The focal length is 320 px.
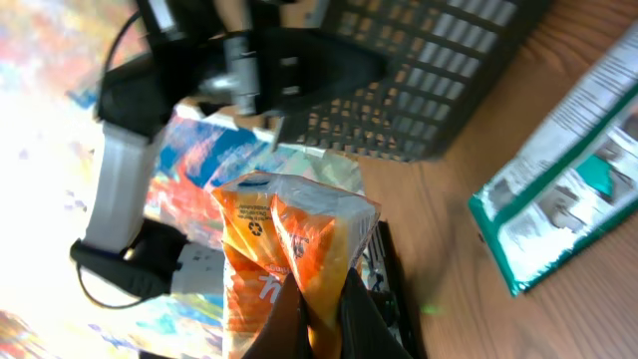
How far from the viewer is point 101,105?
30.5 centimetres

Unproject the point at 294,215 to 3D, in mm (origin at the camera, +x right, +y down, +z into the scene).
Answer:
(-6, 11, 93)

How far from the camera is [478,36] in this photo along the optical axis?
413 mm

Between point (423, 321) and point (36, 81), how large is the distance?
115.0cm

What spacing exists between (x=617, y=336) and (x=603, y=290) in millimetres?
33

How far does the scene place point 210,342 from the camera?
1.65 m

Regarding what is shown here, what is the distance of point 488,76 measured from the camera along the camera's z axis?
0.46 metres

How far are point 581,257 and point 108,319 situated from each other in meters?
1.80

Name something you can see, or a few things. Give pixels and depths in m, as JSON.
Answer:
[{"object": "packet", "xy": [290, 239], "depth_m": 0.090}]

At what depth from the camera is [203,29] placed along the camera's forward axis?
28.5 centimetres

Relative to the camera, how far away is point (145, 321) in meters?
1.54

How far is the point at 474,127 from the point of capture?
0.48 metres

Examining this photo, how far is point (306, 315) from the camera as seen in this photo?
0.08 m

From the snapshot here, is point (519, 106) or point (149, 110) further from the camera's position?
point (519, 106)

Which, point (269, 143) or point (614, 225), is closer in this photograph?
point (614, 225)

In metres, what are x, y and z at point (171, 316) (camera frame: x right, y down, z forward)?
(-0.687, 0.661, 1.532)

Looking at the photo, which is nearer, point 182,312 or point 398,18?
point 398,18

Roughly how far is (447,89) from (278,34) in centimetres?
30.9
